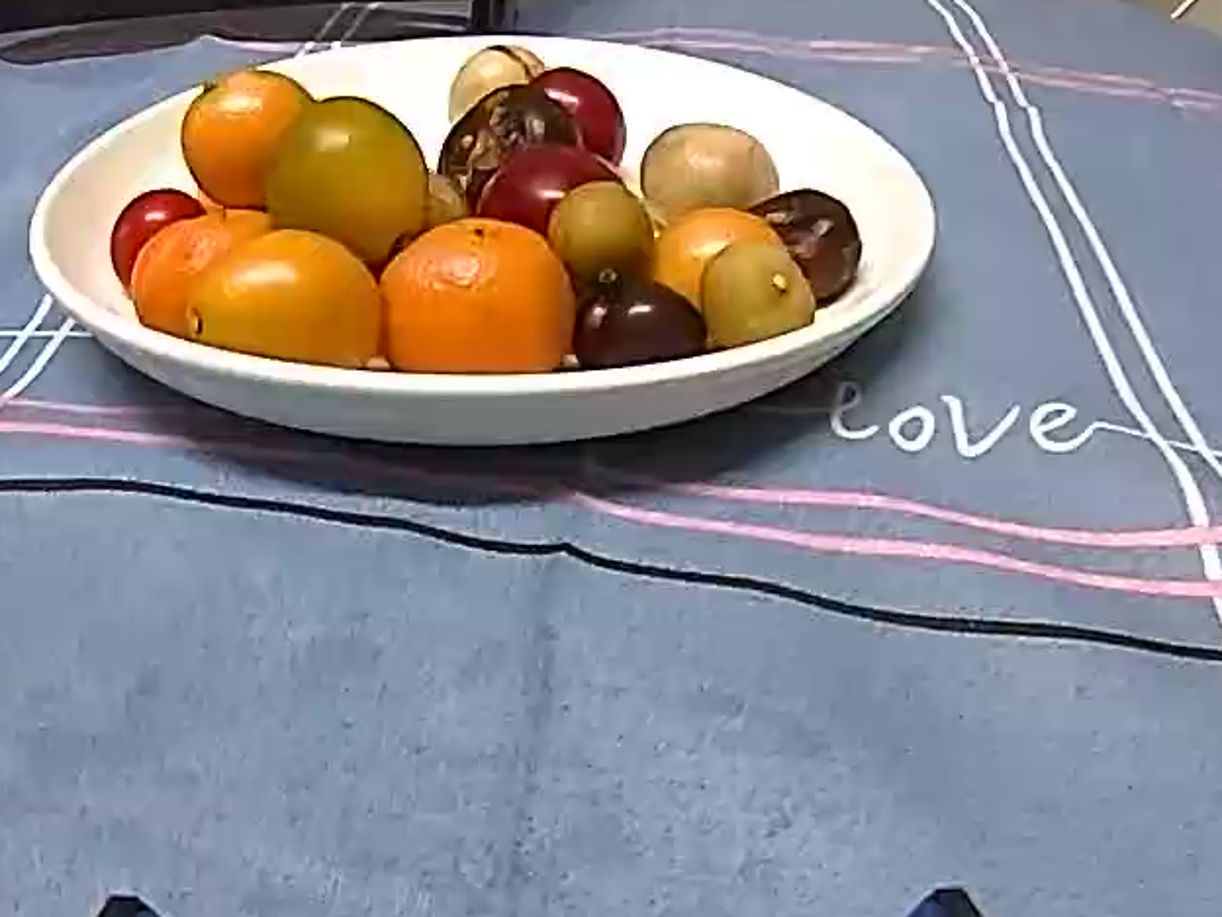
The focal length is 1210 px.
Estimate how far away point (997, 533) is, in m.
0.247
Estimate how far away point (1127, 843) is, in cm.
18.8
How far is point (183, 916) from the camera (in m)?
0.183
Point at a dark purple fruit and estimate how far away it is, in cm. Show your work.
Position in the image: (631, 324)
Endpoints: (576, 319), (702, 319)
Apparent size = 702 - 576 = 126 px
Real size: about 2.8 cm
Depth = focal length * real size / apparent size = 1210 * 2.8 / 126 = 26.9 cm
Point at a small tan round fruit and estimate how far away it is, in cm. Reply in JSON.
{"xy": [751, 289], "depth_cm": 26.9}
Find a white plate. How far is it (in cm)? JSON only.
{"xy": [662, 93], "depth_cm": 40.0}
